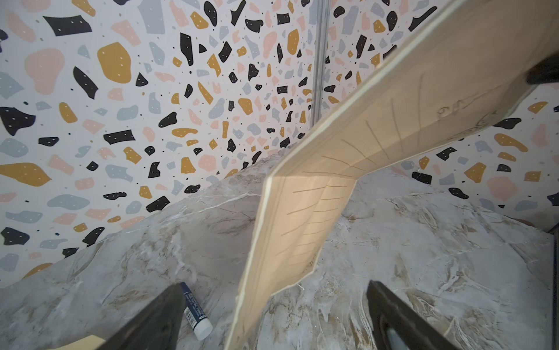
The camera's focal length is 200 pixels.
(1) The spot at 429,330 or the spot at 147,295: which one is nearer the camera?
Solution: the spot at 429,330
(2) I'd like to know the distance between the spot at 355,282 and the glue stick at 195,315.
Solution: around 11.4 inches
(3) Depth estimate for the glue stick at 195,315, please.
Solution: around 12.5 inches
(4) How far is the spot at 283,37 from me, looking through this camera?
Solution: around 24.1 inches
